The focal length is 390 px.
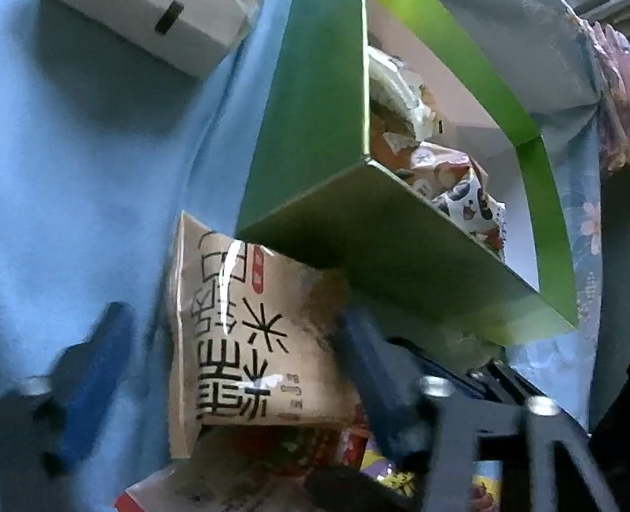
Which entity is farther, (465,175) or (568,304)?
(568,304)

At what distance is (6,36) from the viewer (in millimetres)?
94

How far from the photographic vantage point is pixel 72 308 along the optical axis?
0.102 metres

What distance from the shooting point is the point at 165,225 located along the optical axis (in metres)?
0.133

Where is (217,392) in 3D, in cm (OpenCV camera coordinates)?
(-2.4, 3.5, 9.3)

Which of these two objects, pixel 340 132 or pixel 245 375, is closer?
pixel 245 375

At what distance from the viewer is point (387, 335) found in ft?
0.664

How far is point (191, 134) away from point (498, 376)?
182mm

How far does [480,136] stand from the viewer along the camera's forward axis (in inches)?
13.75

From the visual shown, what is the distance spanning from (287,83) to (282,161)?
5.3 centimetres

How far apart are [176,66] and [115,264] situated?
0.307ft

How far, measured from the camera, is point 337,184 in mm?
119

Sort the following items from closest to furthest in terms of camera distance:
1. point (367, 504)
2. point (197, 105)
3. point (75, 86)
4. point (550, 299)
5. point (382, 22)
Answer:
1. point (367, 504)
2. point (75, 86)
3. point (197, 105)
4. point (382, 22)
5. point (550, 299)

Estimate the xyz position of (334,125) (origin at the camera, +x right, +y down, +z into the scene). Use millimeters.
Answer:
(7, -44, 128)

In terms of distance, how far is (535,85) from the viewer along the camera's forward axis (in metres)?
0.548

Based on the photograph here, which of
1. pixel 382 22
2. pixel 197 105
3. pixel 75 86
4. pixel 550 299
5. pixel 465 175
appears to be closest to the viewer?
pixel 75 86

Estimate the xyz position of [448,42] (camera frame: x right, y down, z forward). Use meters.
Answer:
(0.112, -0.160, 0.259)

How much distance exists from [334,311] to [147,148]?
0.301 ft

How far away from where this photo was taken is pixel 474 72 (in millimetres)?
282

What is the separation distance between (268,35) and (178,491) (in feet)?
0.732

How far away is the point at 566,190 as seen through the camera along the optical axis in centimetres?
65.3

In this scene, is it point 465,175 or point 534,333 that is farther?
point 534,333

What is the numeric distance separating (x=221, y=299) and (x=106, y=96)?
9.2cm
